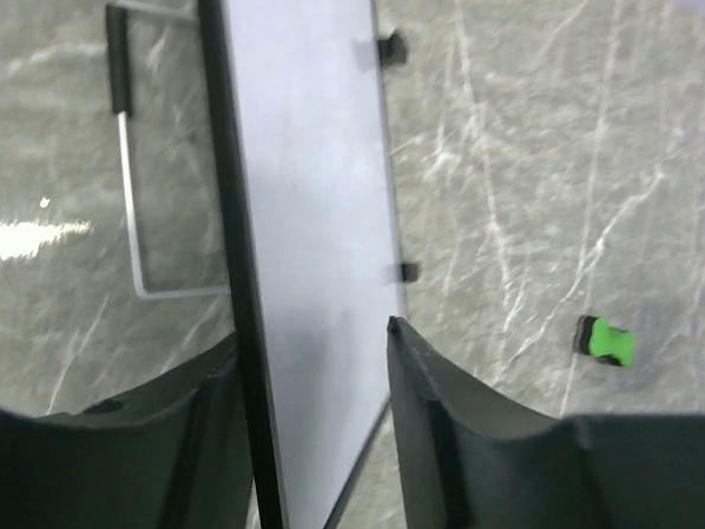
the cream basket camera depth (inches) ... No cream basket visible.
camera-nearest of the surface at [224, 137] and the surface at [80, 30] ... surface at [224, 137]
